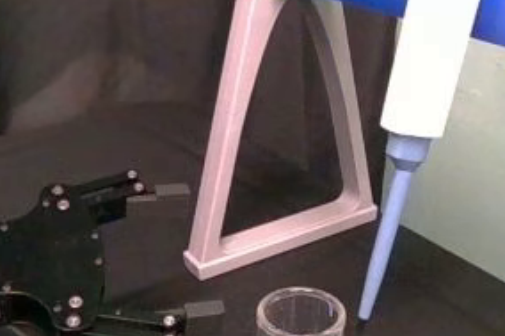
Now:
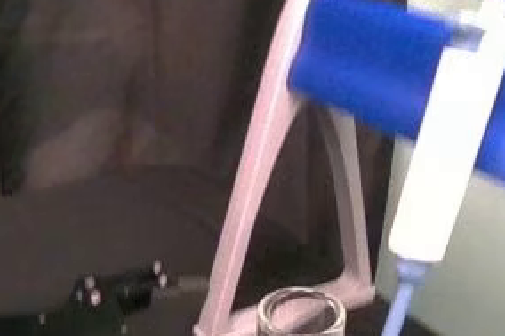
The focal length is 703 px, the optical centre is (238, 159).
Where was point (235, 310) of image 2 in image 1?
[226, 233]
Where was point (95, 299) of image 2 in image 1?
[62, 205]
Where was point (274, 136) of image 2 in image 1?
[258, 37]
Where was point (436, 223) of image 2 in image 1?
[432, 97]
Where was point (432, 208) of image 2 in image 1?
[427, 81]
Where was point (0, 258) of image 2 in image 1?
out of view
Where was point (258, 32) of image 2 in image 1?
out of view
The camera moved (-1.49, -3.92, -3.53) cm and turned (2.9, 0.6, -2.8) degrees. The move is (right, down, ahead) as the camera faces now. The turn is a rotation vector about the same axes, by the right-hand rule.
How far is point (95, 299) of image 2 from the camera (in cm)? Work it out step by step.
Match in image 1: (62, 205)
Lens distortion: small
With the camera's turn undone = (62, 205) rotated by (-2.9, -0.6, 2.8) degrees = (50, 232)
Parallax in y = 232 - 299 = -67 px
Pixels from centre = 232 - 159 = 73 px
Depth = (focal length * move down - pixels from centre * move ahead) / parallax = (703 * (-3.92) - 73 * (-3.53)) / (-67) = (-2755.76 - (-257.69)) / (-67) = -2498.07 / (-67) = 37.3 cm
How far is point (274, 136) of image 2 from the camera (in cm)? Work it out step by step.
Match in image 1: (258, 37)
Lens distortion: small
With the camera's turn undone = (258, 37) rotated by (-2.9, -0.6, 2.8) degrees = (256, 74)
Parallax in y = 74 - 136 = -62 px
Pixels from centre = 74 - 159 = -85 px
Depth = (focal length * move down - pixels from centre * move ahead) / parallax = (703 * (-3.92) - (-85) * (-3.53)) / (-62) = (-2755.76 - 300.05) / (-62) = -3055.81 / (-62) = 49.3 cm
